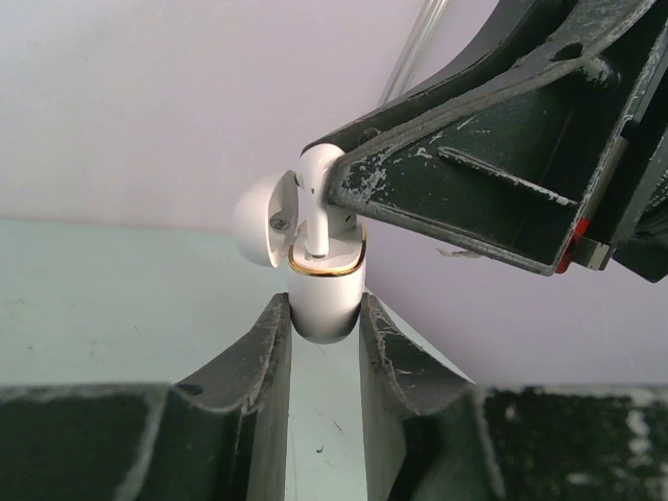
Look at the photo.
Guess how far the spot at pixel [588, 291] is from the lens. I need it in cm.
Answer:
Approx. 66.4 cm.
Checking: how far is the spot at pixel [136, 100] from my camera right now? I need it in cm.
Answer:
Approx. 60.9 cm.
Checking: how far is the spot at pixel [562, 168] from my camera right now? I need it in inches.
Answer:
Approx. 5.6 in.
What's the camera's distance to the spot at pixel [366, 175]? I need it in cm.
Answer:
Approx. 12.3 cm.
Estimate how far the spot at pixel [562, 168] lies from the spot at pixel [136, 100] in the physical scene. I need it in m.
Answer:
Approx. 0.605 m.
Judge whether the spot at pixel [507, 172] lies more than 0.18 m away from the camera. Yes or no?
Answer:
No.
